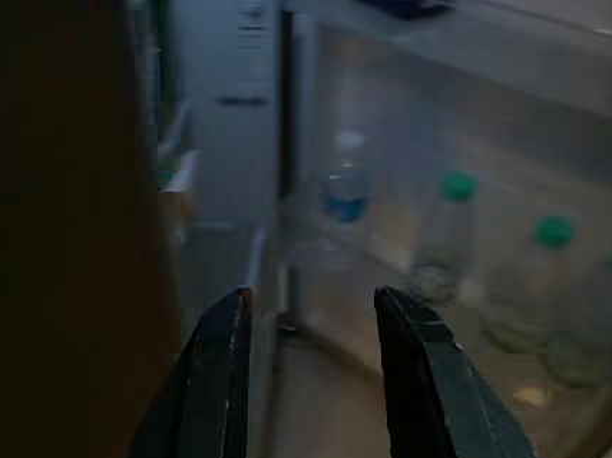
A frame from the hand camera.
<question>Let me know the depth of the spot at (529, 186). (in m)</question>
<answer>About 0.534 m from the camera.</answer>
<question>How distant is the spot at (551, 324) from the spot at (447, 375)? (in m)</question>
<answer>I'd say 0.481 m.</answer>
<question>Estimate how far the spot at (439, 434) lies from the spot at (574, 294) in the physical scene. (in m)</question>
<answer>About 0.470 m, straight-line.</answer>
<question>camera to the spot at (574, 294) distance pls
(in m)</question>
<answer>About 0.494 m.</answer>
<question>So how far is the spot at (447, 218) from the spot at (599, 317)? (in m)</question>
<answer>It comes to 0.149 m.</answer>
